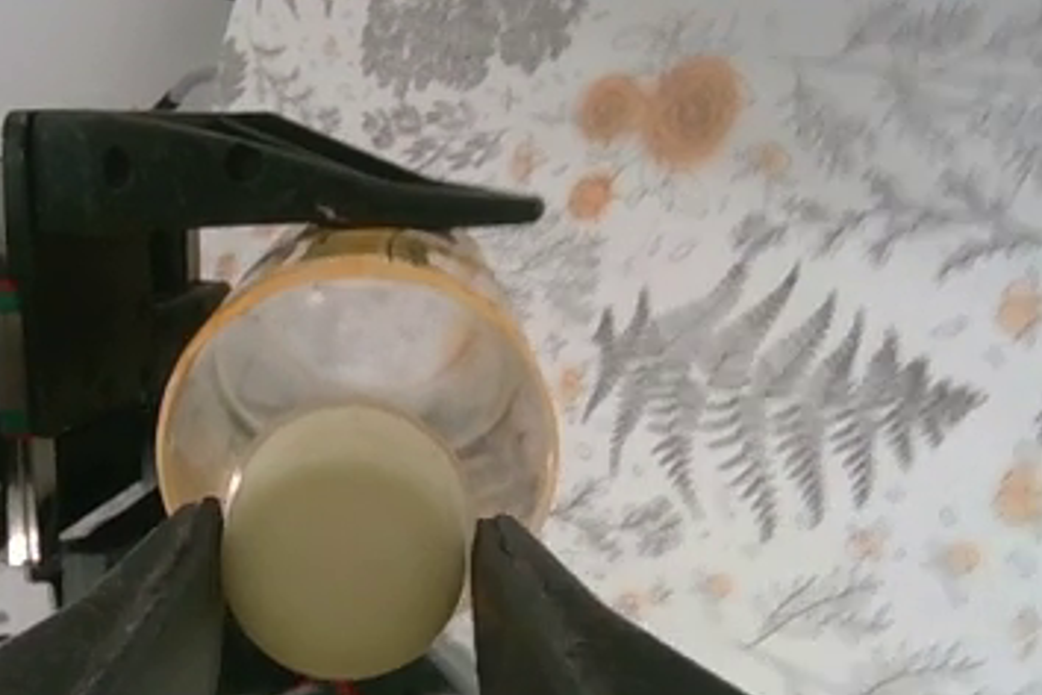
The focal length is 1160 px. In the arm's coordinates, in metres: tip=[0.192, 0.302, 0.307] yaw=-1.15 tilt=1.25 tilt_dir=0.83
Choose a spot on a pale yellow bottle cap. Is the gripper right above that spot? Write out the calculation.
Pale yellow bottle cap: pixel (348, 534)
Where the gripper would land: (345, 530)
Gap right in the image ≈ 0.005 m
Gap up in the image ≈ -0.001 m
Image right, in the arm's axes = (cos(yaw), sin(yaw)) = (cos(-1.15), sin(-1.15)) = (0.408, -0.913)
Image up, in the arm's axes = (-sin(yaw), cos(yaw)) = (0.913, 0.408)
Move = gap right · image right + gap up · image up = 0.005 · (0.408, -0.913) + (-0.001) · (0.913, 0.408) = (0.001, -0.005) m
New position = tip + move = (0.192, 0.302) + (0.001, -0.005) = (0.193, 0.297) m
Length of the move = √(0.001² + (-0.005)²) = 0.005 m
Lined up (within 0.02 m)? 0.005 < 0.02, so yes
